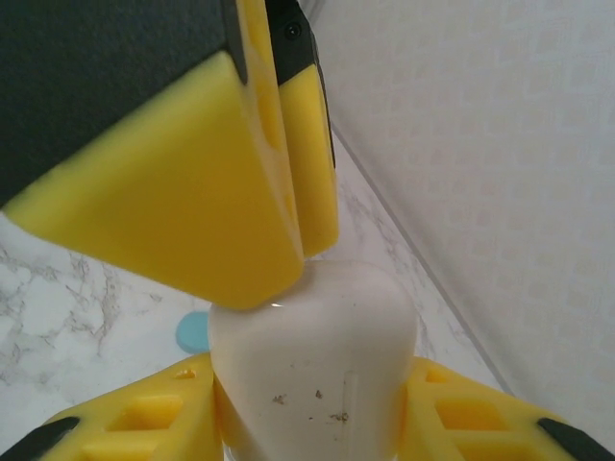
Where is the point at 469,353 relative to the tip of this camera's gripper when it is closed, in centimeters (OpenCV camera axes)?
(24.8, 14.9, 48.5)

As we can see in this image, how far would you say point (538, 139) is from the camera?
0.509 metres

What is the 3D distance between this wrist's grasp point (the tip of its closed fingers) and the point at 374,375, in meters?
0.024

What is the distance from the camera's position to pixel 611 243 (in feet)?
1.526

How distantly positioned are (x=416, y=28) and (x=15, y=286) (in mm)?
658

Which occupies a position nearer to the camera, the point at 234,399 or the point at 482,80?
the point at 234,399

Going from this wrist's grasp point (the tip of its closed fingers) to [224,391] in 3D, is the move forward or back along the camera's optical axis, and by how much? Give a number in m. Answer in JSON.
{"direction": "back", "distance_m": 0.017}

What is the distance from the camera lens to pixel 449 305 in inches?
24.62

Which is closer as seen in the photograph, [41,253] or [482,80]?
[41,253]

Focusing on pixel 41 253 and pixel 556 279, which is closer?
pixel 41 253

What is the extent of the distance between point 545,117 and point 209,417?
576mm

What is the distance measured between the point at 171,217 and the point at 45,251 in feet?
1.356

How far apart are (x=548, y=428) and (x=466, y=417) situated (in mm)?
14

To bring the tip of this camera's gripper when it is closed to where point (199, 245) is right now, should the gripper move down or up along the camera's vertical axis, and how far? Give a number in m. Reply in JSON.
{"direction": "up", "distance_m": 0.034}

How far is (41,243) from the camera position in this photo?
1.262 ft

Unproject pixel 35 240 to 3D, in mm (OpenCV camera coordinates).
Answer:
(-278, 7, 383)

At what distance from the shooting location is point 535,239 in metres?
0.534

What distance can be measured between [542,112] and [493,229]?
17.5 cm

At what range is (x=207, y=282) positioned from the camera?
2.48 inches

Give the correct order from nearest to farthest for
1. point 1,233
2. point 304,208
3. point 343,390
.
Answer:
point 343,390, point 304,208, point 1,233

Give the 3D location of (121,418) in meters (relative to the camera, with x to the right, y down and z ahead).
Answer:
(-0.032, 0.032, 0.065)

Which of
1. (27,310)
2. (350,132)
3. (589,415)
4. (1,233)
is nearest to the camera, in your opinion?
(27,310)

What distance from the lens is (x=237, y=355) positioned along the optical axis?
2.90 inches

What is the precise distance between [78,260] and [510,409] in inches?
16.79

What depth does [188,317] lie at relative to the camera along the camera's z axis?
38.7 cm

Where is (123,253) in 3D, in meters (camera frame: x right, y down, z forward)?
(-0.026, 0.003, 0.053)

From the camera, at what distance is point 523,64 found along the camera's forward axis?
1.669ft
